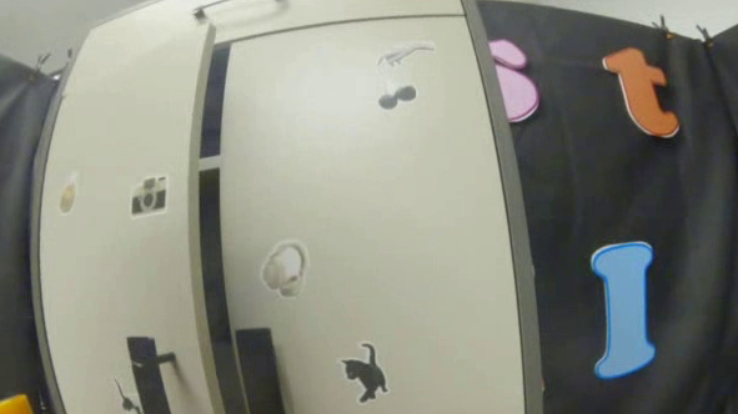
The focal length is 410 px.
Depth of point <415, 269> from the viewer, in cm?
30.4 centimetres.

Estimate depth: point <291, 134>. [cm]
34.2 centimetres.

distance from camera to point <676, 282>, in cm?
63.0 centimetres.

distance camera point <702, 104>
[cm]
69.7 centimetres.

